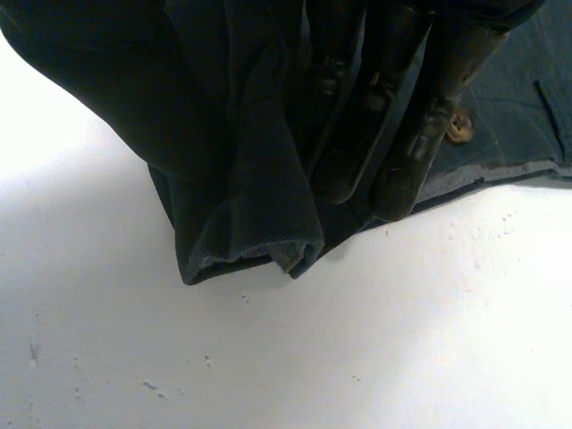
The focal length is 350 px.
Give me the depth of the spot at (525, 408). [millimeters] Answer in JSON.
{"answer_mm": 148}
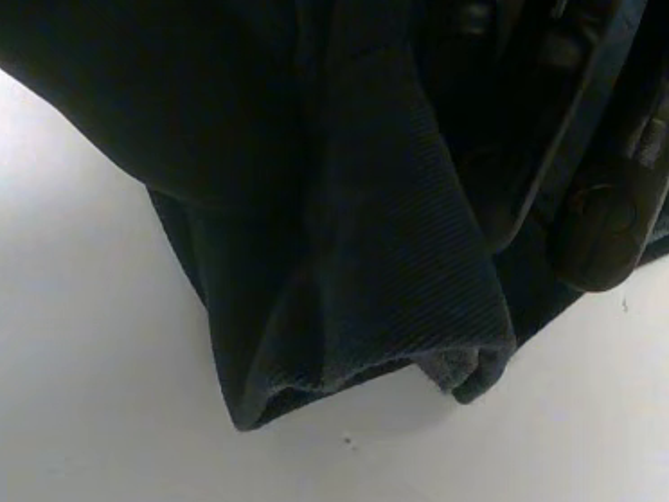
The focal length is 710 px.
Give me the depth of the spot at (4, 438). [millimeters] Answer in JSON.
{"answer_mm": 106}
